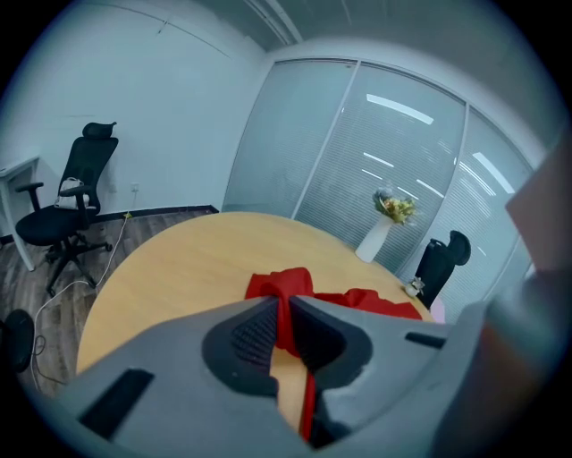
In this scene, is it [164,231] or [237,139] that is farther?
[237,139]

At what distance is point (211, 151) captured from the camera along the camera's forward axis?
1378 mm

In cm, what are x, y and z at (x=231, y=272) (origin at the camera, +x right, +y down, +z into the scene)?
(-10.2, 8.6, 24.8)

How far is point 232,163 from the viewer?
1.65 meters

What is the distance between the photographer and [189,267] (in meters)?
0.21

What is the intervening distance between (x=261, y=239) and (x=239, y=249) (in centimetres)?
9.4

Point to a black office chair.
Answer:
[76,197]

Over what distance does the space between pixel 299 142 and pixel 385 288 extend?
52.32 inches

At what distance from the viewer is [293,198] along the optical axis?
1309 millimetres

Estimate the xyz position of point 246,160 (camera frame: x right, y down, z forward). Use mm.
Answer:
(-468, -840, 1530)

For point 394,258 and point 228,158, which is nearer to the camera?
point 394,258

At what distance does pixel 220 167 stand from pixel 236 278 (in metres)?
1.76

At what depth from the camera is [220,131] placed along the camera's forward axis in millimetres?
1309

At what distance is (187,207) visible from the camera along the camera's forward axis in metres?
1.57

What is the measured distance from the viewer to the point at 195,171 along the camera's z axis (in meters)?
1.38

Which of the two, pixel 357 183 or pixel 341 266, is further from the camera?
pixel 357 183

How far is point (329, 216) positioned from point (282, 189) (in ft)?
1.78

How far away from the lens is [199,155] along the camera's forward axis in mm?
1307
